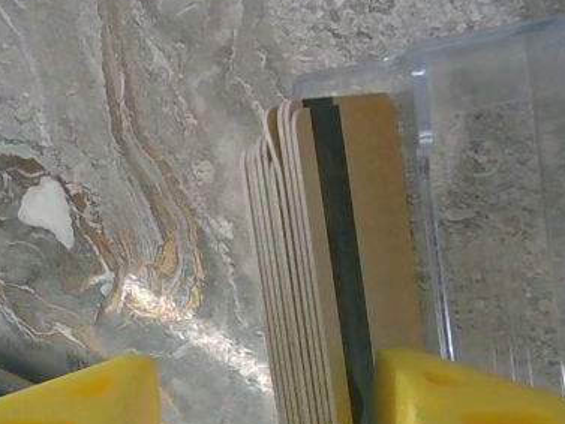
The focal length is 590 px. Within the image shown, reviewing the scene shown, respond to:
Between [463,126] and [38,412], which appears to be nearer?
[38,412]

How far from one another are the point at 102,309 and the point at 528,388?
124 millimetres

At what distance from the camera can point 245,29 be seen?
13.9cm

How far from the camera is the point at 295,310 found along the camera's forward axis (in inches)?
3.71

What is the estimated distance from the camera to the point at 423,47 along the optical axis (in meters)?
0.126

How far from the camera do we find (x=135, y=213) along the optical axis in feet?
0.525

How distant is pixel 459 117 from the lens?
126mm

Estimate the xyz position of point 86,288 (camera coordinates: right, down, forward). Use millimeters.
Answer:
(-57, 22, 171)

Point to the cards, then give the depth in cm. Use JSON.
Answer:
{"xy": [325, 292], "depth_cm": 9.3}

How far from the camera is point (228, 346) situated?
158mm

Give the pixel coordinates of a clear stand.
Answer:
[558,188]

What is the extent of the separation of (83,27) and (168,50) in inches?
1.09

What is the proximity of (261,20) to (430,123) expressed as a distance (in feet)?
0.153

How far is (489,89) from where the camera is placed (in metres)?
0.123

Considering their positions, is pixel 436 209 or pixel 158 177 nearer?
pixel 436 209

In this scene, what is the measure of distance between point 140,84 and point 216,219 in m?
0.041

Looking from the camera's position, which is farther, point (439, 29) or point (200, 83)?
point (200, 83)

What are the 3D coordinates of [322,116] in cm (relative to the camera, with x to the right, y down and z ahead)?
(0.6, -1.5, 9.2)

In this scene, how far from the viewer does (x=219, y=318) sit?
15.7cm
